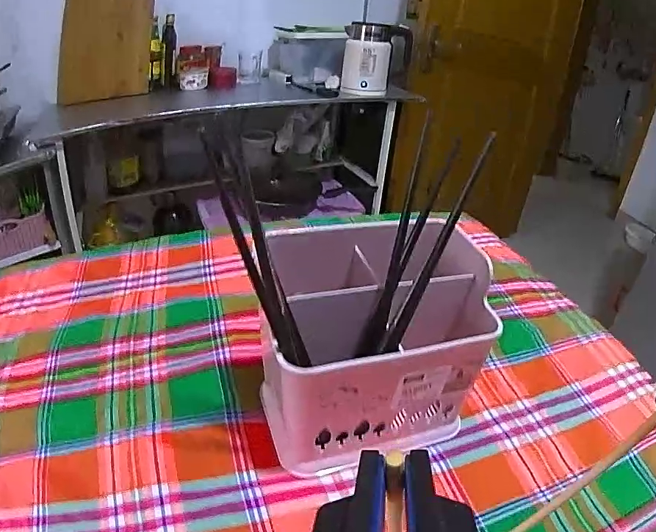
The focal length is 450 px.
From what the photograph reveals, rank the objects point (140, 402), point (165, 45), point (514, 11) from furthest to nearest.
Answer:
point (514, 11), point (165, 45), point (140, 402)

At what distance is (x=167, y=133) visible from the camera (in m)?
1.457

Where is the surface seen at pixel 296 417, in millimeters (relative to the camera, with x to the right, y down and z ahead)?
(-21, 91, 265)

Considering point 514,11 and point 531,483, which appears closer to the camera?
point 531,483

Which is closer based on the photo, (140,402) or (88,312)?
(140,402)

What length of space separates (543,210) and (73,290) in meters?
2.708

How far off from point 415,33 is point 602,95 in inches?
106.58

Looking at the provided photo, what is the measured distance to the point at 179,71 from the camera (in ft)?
4.607

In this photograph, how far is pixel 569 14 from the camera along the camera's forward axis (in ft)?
5.170

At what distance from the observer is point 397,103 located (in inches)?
58.65

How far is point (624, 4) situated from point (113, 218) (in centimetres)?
376.2

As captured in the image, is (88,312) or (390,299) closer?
(390,299)

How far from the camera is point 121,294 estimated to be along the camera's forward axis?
18.59 inches

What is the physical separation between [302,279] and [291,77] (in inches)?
54.25

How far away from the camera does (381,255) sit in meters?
0.328

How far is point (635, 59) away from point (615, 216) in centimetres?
156.9

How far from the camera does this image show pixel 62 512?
246mm

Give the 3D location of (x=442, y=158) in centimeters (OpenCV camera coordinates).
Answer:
(44.0, -44.1, 173.0)

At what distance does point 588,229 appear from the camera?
2478 mm

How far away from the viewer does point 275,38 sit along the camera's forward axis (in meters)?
1.474

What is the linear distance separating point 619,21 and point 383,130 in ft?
9.675

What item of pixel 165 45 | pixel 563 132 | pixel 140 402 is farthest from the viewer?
pixel 563 132

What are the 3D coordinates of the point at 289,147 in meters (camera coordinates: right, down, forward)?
(-0.155, -0.452, 1.674)
